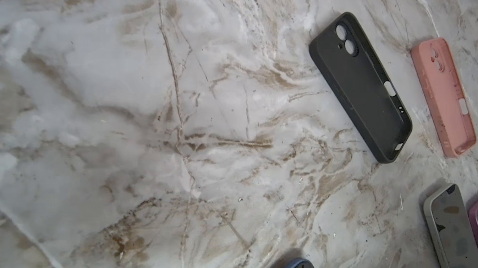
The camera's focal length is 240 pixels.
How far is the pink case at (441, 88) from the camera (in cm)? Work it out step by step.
True size ≈ 15.1 cm
Edges: (426, 40), (463, 152)
Size in pixels = √((463 - 426)² + (152 - 40)²) = 118 px
Distance = focal length × true size / size in pixels = 240 × 15.1 / 118 = 30.7 cm
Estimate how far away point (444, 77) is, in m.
0.334
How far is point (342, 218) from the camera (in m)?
0.230
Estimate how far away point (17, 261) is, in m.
0.131
